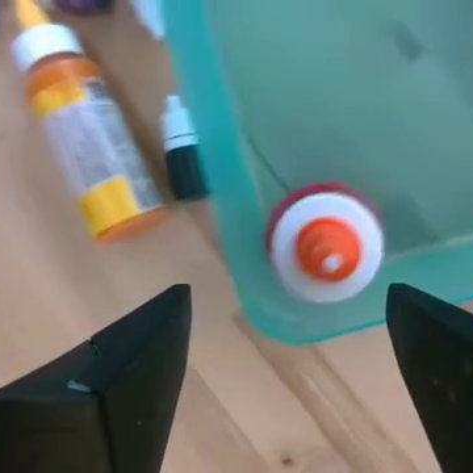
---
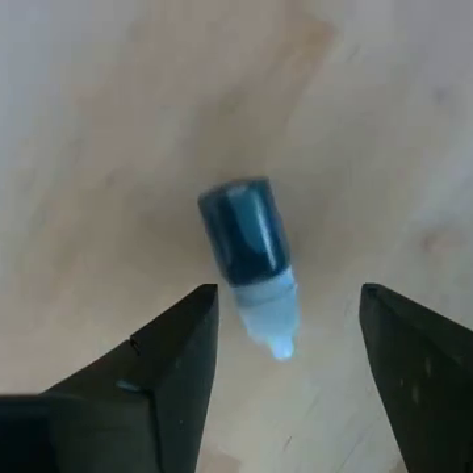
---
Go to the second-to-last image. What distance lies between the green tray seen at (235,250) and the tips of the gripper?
approx. 10.0 cm
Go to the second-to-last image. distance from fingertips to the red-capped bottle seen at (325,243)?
approx. 2.0 cm
